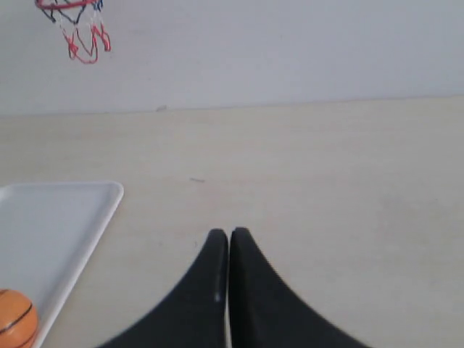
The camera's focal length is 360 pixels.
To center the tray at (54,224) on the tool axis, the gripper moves 212 millimetres to the left and 157 millimetres down.
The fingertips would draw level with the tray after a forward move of 286 millimetres.
